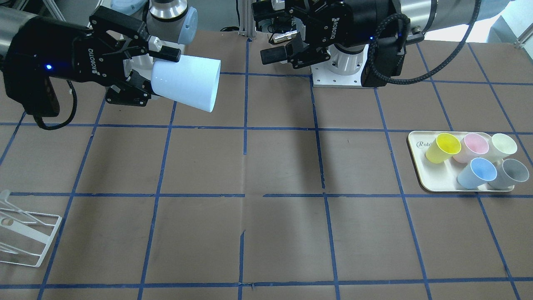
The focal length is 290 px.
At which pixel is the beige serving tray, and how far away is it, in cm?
(444, 176), 90.9 cm
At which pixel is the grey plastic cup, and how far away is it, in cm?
(509, 172), 88.0 cm
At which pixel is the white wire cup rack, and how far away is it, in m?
(25, 240), 0.753 m
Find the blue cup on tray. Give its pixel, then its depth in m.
(479, 171), 0.872 m
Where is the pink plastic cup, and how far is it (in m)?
(473, 145), 0.918 m
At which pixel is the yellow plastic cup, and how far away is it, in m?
(444, 146), 0.919 m
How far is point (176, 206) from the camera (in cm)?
82.9
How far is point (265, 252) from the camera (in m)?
0.78
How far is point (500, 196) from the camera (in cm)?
88.9
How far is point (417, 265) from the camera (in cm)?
77.5
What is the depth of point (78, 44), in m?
0.36
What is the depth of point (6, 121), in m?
0.94
